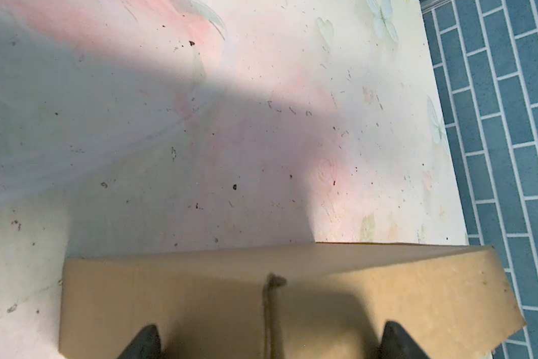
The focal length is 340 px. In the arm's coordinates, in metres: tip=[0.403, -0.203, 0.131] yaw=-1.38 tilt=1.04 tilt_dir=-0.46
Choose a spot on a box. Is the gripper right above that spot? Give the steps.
Box: pixel (272, 319)
Going straight down, the gripper lands at: (264, 339)
Error right in the image ≈ -0.017 m, after correcting for the viewing angle (in raw pixels, the point is right of the landing spot)
Error up in the image ≈ 0.008 m
Image right, in the arm's axes = (cos(yaw), sin(yaw)) = (cos(-1.38), sin(-1.38)) = (0.190, -0.982)
Image up, in the arm's axes = (-sin(yaw), cos(yaw)) = (0.982, 0.190)
Move = error right × image right + error up × image up = -0.017 × (0.190, -0.982) + 0.008 × (0.982, 0.190) = (0.005, 0.018) m
Goal = tip + move = (0.403, -0.203) + (0.005, 0.018) = (0.408, -0.185) m
Length of the move = √(0.005² + 0.018²) = 0.019 m
Lined up (within 0.02 m)? 0.019 < 0.02, so yes
